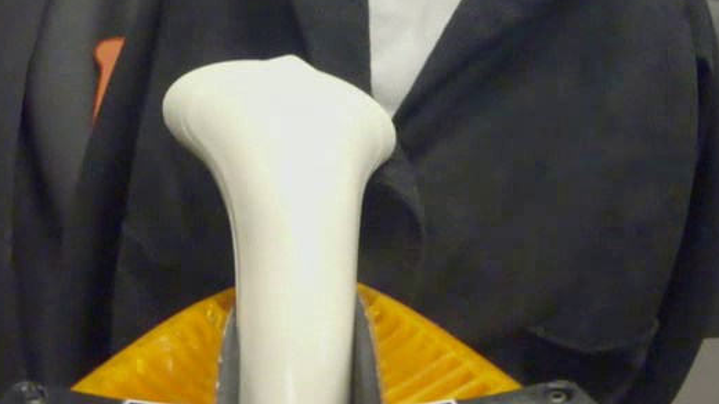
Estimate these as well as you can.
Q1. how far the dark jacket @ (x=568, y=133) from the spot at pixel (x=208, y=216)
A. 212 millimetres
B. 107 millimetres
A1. A. 212 millimetres

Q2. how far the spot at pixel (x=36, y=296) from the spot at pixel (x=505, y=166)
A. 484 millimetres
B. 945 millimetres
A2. B. 945 millimetres

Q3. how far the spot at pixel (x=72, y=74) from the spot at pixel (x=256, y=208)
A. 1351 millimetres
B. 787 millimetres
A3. B. 787 millimetres

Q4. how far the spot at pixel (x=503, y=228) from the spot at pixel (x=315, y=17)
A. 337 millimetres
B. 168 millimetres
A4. B. 168 millimetres

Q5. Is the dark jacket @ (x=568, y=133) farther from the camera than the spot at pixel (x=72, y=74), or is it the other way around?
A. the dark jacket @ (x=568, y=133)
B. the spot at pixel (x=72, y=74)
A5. B. the spot at pixel (x=72, y=74)

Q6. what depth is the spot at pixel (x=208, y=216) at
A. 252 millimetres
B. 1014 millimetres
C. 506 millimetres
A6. A. 252 millimetres

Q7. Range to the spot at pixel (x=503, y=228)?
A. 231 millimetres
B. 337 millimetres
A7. A. 231 millimetres

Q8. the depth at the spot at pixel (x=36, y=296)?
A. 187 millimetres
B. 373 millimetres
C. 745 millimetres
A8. C. 745 millimetres

